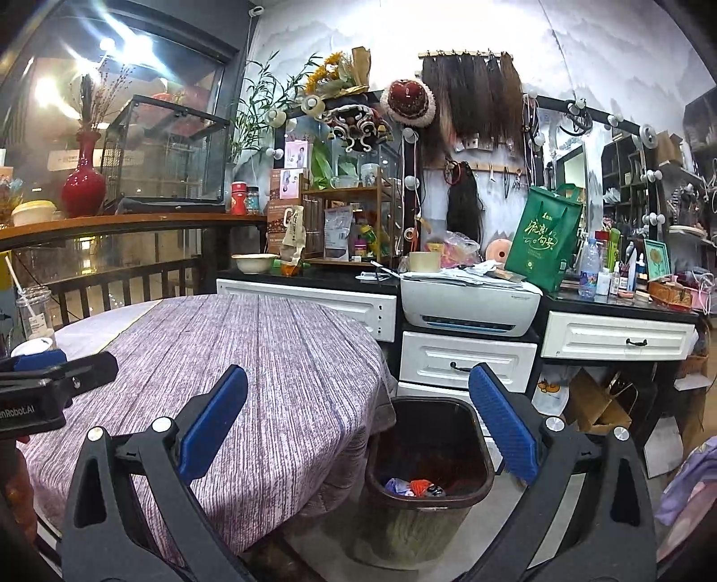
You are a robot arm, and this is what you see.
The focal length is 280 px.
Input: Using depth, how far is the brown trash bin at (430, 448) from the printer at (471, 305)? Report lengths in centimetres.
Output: About 39.3 cm apart.
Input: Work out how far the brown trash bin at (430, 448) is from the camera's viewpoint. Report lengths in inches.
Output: The depth is 22.9 in.
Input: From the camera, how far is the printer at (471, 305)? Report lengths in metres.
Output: It's about 0.712 m away.
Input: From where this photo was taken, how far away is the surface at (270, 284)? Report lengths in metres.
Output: I'd say 0.989 m.
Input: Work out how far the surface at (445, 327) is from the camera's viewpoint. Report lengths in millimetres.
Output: It's roughly 776 mm from the lens.
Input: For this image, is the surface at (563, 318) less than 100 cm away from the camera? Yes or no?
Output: Yes
